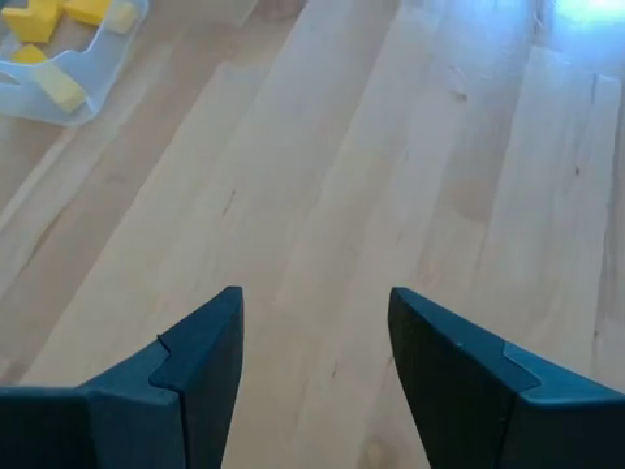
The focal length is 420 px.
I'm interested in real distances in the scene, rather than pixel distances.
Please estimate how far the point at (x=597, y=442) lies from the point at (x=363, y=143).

355 mm

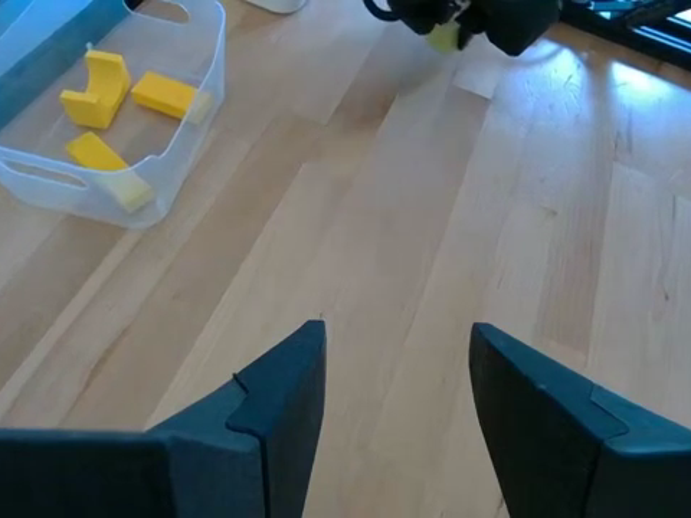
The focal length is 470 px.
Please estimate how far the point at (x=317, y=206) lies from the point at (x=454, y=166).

142 mm

